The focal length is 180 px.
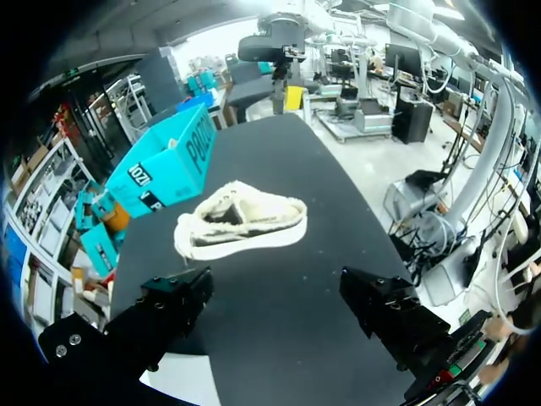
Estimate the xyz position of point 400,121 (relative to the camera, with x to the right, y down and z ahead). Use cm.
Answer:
(147.7, -102.1, 154.8)

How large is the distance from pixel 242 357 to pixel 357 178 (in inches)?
59.13

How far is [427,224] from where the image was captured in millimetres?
737

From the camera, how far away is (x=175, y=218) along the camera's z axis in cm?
41.2

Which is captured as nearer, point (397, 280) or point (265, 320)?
point (397, 280)

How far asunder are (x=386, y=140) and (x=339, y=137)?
2.074 ft

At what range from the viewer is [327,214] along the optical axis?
0.35m

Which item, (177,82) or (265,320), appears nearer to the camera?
(265,320)

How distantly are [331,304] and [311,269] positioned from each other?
0.230ft

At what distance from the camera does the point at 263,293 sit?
26.8 centimetres

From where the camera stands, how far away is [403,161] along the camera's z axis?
1.46 m

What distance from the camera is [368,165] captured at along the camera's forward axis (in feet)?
4.89

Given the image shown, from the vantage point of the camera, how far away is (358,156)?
1590 millimetres

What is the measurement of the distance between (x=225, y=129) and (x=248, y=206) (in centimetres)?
53.7

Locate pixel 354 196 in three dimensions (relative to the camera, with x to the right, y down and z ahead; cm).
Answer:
(17.2, -2.4, 36.2)

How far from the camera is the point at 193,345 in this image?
21.4 centimetres

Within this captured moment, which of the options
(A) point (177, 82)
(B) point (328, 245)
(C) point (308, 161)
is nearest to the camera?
(B) point (328, 245)

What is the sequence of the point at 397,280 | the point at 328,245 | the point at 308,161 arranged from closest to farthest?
1. the point at 397,280
2. the point at 328,245
3. the point at 308,161

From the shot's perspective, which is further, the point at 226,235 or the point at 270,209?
the point at 270,209

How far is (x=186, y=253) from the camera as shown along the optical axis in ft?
1.01

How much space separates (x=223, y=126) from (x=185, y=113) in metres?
0.77

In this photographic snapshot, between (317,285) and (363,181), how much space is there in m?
1.35

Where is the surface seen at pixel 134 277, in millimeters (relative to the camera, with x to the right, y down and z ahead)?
(-345, 172, 313)
